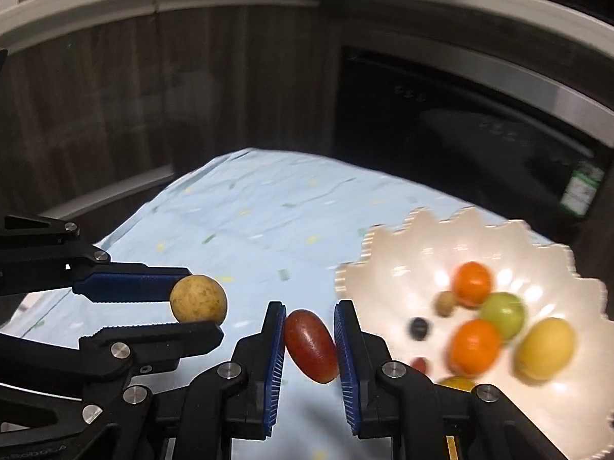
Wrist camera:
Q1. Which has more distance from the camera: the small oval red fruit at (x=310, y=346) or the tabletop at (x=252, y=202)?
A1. The tabletop

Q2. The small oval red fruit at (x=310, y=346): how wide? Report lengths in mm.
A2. Roughly 17 millimetres

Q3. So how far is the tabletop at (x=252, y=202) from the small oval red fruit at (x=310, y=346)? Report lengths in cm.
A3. Roughly 31.6 centimetres

